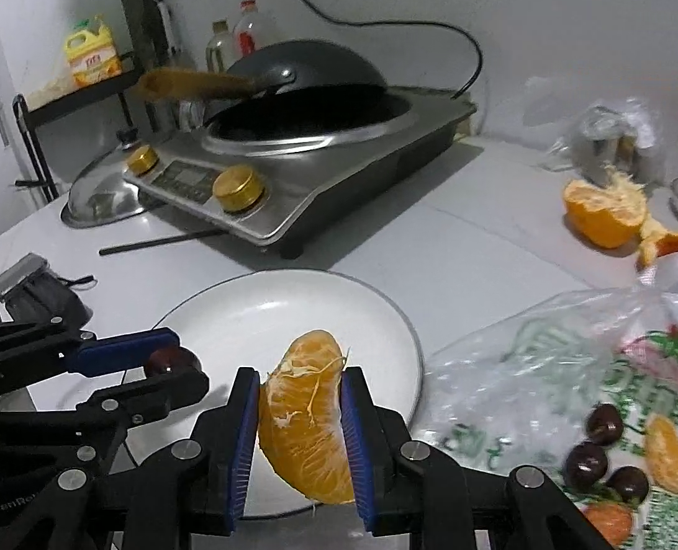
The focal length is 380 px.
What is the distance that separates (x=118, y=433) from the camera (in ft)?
0.371

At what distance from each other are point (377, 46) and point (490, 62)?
0.210 meters

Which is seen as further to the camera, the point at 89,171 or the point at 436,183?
the point at 89,171

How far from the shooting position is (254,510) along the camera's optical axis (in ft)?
0.488

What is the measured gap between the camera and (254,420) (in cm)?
10.3

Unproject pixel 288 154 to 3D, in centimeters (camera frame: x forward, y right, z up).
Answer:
(36.0, -4.8, 11.8)

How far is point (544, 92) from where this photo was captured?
49.1cm

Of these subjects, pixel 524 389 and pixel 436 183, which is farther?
pixel 436 183

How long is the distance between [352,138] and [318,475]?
1.065ft

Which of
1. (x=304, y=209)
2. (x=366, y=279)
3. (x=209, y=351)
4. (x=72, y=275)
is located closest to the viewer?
(x=209, y=351)

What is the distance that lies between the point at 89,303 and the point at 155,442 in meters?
0.223

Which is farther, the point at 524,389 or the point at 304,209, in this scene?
the point at 304,209

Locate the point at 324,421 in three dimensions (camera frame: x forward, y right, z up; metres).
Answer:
(0.119, -0.004, -0.048)

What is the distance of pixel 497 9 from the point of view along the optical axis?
1.487 ft

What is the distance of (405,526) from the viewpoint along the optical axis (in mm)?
65

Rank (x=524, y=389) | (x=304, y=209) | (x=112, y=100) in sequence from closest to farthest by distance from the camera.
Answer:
1. (x=524, y=389)
2. (x=304, y=209)
3. (x=112, y=100)

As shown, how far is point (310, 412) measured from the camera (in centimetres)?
11.9

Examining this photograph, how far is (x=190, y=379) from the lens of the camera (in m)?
0.154

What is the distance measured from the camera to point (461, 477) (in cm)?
6.9

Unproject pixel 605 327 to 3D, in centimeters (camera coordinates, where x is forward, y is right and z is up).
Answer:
(17.7, 15.2, -2.9)

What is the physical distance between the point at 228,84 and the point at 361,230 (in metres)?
0.202

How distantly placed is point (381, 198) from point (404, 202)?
1.12 inches

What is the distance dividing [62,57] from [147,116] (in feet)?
1.151
